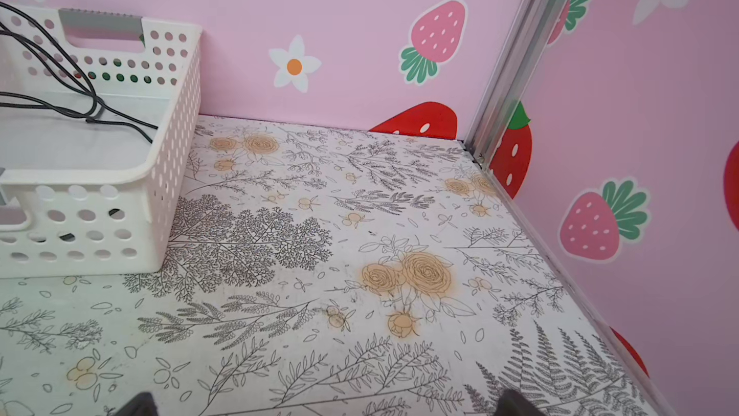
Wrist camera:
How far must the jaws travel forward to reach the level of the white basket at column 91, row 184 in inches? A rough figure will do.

4 inches

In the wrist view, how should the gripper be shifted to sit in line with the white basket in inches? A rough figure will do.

4 inches to the left, then 1 inch up

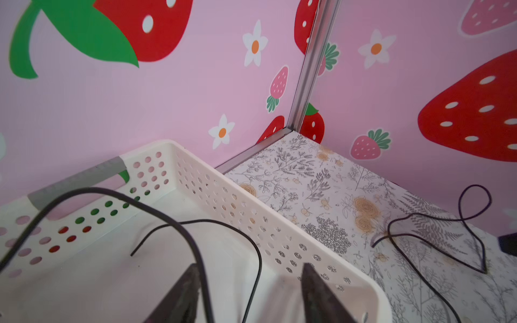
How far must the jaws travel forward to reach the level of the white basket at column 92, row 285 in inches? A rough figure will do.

2 inches

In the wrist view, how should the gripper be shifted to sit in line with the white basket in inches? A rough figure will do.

7 inches to the left, then 4 inches down

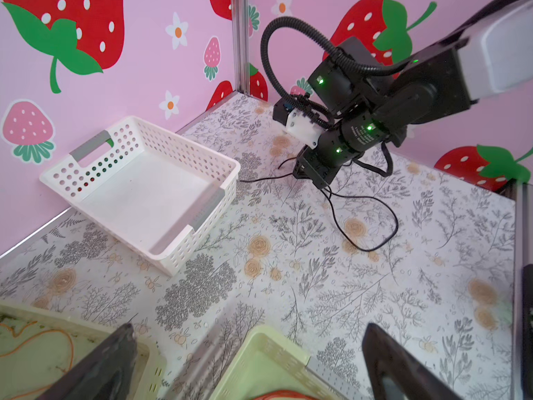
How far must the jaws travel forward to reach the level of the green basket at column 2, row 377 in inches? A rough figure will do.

5 inches

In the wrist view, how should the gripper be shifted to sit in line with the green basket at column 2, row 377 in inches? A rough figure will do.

13 inches to the left, then 9 inches down

